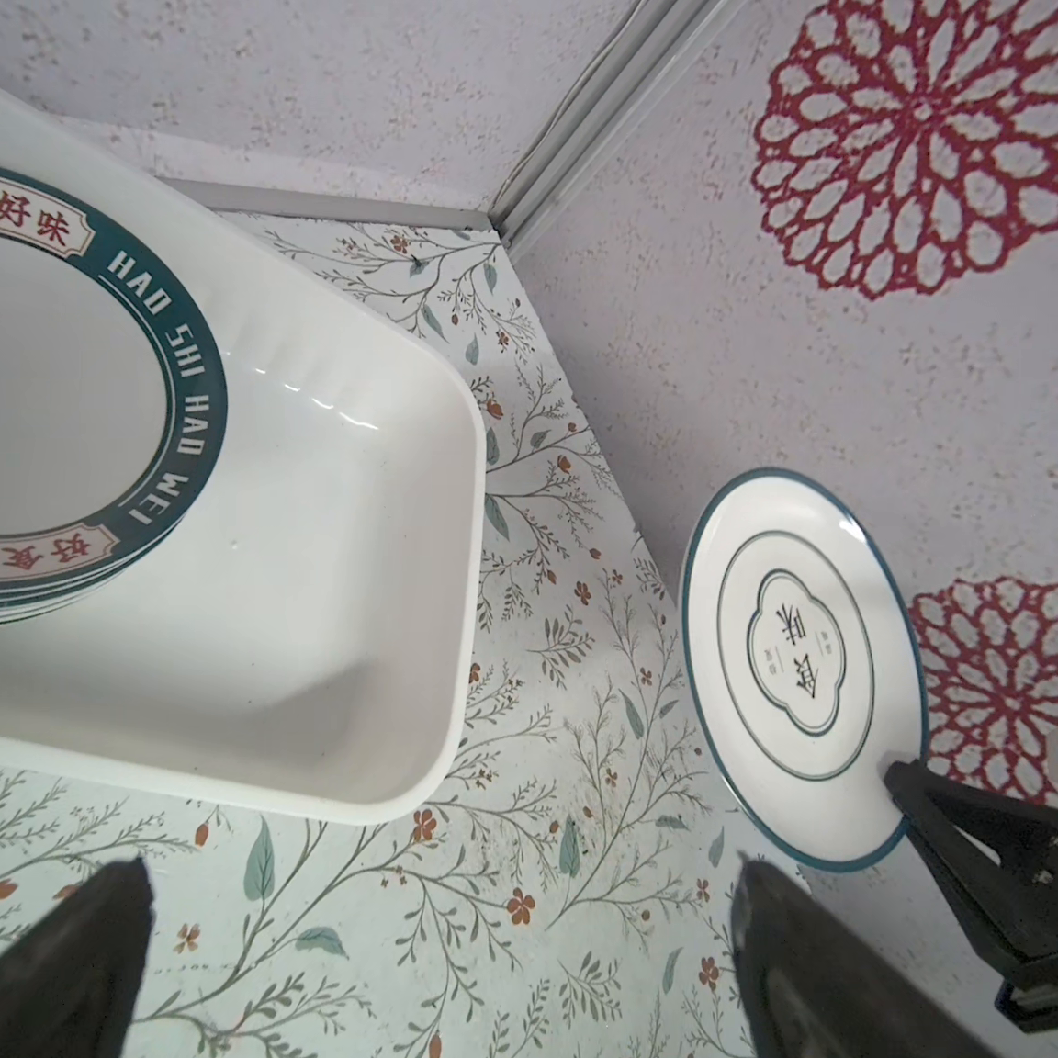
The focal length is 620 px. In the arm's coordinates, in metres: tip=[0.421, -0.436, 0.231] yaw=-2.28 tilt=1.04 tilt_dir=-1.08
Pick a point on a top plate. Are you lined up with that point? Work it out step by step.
Top plate: at (805, 680)
Going straight down, the gripper lands at: (172, 881)
Error right in the image ≈ 0.247 m
Error up in the image ≈ 0.080 m
Image right, in the arm's axes = (cos(yaw), sin(yaw)) = (cos(-2.28), sin(-2.28)) = (-0.651, -0.759)
Image up, in the arm's axes = (-sin(yaw), cos(yaw)) = (0.759, -0.651)
Move = error right · image right + error up · image up = 0.247 · (-0.651, -0.759) + 0.080 · (0.759, -0.651) = (-0.100, -0.240) m
Target = tip + move = (0.421, -0.436) + (-0.100, -0.240) = (0.321, -0.676) m
Length of the move = √((-0.100)² + (-0.240)²) = 0.260 m
Lined up (within 0.02 m)? 0.260 ≥ 0.02, so no
